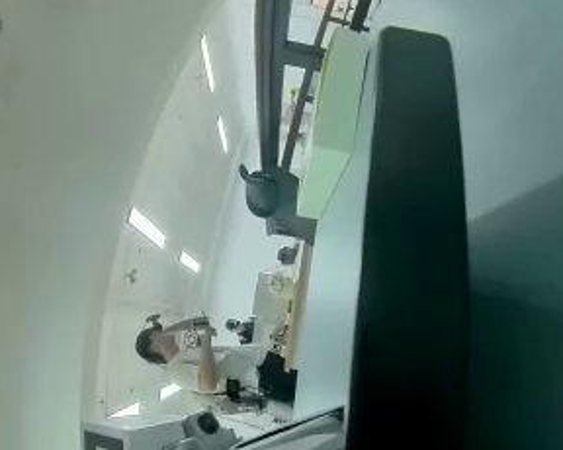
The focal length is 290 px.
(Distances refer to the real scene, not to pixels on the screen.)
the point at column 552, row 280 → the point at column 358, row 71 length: 471 mm
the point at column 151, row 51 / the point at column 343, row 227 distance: 2987 mm
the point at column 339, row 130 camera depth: 411 mm
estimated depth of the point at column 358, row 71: 439 mm
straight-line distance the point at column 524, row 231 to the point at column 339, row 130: 378 mm
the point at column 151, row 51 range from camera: 2588 mm
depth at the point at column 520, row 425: 40 mm
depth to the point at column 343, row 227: 384 mm
